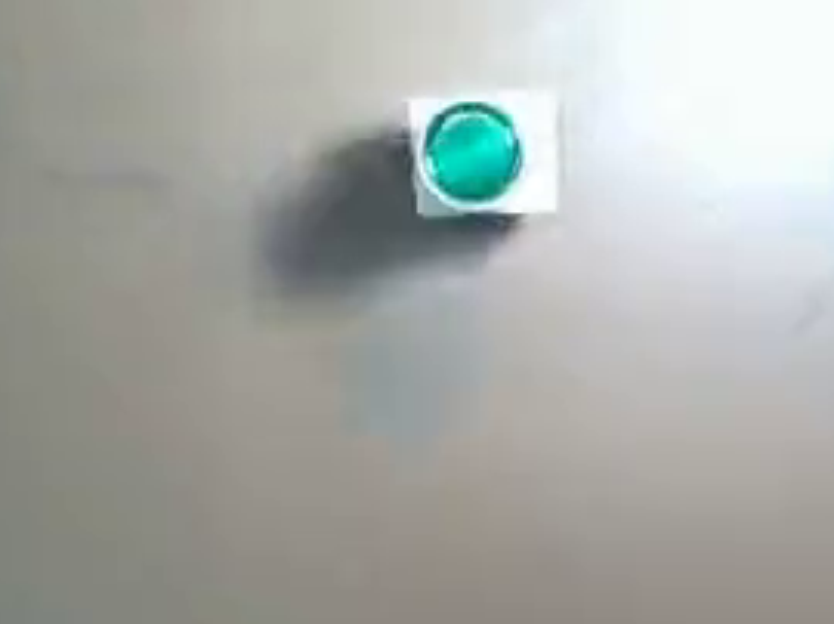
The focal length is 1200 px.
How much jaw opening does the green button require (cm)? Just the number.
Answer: 2.2
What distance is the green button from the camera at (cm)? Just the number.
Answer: 27.5
